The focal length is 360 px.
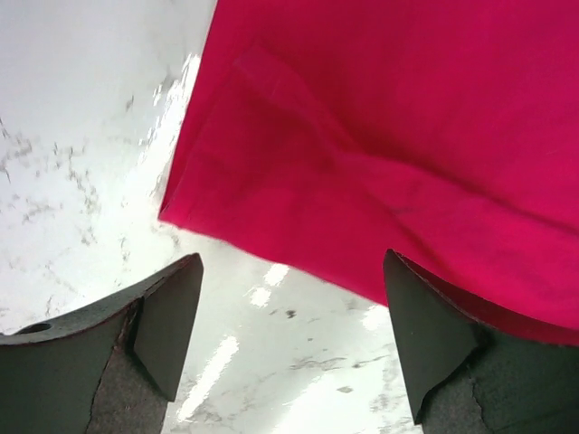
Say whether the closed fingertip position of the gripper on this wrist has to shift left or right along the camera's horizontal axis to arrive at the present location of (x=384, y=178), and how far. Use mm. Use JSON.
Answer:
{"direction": "right", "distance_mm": 53}

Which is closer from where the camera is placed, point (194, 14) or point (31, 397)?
point (31, 397)

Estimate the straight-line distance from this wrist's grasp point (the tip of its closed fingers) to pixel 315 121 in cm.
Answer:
7.9

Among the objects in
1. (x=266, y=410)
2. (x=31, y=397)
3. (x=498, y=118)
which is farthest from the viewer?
(x=266, y=410)

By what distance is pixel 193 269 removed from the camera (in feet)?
0.449

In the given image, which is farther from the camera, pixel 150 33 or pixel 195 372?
pixel 195 372

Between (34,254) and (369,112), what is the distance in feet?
0.678

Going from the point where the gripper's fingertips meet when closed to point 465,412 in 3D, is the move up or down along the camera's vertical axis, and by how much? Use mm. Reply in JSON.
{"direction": "down", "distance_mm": 25}

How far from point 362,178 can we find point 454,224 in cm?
6.9

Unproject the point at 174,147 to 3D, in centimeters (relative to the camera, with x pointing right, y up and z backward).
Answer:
(-6.4, 3.8, -18.8)

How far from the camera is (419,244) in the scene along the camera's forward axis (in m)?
0.223

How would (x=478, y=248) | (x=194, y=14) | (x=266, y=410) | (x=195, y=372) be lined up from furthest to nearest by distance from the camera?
(x=266, y=410) > (x=195, y=372) > (x=478, y=248) > (x=194, y=14)

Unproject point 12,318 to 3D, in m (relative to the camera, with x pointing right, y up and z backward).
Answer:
(-0.176, -0.063, -0.218)

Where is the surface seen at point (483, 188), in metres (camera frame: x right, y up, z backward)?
(0.114, 0.018, -0.213)

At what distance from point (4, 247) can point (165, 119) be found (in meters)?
0.121

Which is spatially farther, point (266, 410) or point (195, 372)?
point (266, 410)

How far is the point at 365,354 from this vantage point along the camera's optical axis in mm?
257

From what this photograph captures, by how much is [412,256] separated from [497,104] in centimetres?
10.0

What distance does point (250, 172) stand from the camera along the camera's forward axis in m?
0.195

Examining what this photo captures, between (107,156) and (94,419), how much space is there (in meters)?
0.148

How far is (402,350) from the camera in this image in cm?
12.5

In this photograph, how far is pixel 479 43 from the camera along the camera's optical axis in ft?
0.593

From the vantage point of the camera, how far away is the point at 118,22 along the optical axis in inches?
6.43

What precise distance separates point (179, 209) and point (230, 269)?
0.161 ft

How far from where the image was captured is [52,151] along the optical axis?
18.3cm

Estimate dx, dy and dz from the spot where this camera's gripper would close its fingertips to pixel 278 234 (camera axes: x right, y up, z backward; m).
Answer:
(-0.008, 0.009, -0.062)

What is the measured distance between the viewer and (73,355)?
6.4 cm
